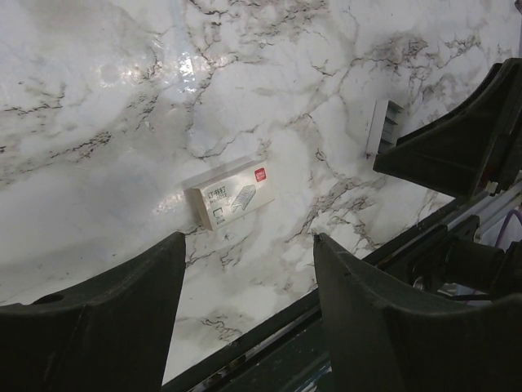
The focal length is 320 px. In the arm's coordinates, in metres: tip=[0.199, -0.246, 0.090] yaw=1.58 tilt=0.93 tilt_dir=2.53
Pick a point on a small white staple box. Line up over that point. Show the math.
Small white staple box: at (225, 198)
Going straight down, the gripper lands at: (181, 213)
Offset right in the picture ≈ 0.025 m
Offset up in the picture ≈ 0.010 m
Picture right, in the arm's axes = (cos(yaw), sin(yaw)) = (cos(1.58), sin(1.58)) = (-0.009, 1.000)
Picture up, in the arm's axes = (-sin(yaw), cos(yaw)) = (-1.000, -0.009)
Move = offset right × picture right + offset up × picture up = 0.025 × (-0.009, 1.000) + 0.010 × (-1.000, -0.009) = (-0.010, 0.025) m
New position = tip + move = (0.199, -0.246) + (-0.010, 0.025) = (0.189, -0.221) m
Distance to move = √((-0.010)² + 0.025²) = 0.027 m
Lined up to begin with (within 0.02 m)? 0.027 ≥ 0.02, so no
